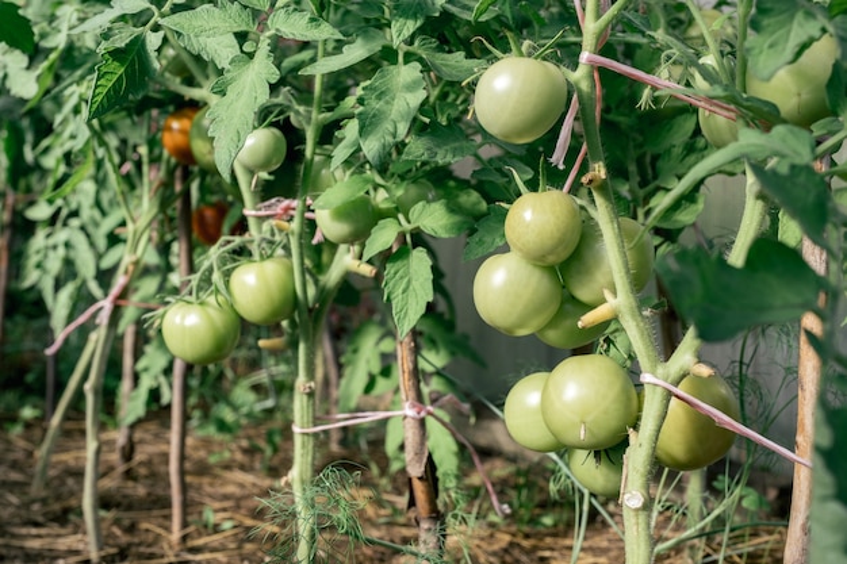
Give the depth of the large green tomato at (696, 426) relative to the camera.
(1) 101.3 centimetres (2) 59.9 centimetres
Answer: (1)
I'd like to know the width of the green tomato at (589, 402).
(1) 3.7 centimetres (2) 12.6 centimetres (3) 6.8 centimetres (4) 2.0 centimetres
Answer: (3)
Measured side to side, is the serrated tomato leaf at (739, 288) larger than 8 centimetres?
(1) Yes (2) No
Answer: (2)
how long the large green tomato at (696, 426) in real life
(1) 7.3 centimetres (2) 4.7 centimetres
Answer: (1)
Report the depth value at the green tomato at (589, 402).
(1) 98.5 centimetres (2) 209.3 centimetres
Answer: (1)
